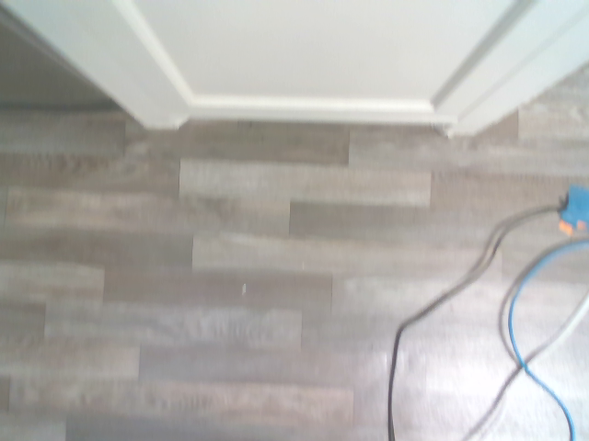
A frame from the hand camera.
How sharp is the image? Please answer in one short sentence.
The image is somewhat blurry.
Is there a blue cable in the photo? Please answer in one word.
Yes
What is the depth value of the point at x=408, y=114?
84.2 centimetres
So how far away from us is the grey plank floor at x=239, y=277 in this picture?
96.6 centimetres
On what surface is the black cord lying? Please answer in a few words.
On the plank floor.
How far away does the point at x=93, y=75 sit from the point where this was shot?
70.4 centimetres
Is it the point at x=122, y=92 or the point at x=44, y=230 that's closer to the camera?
the point at x=122, y=92
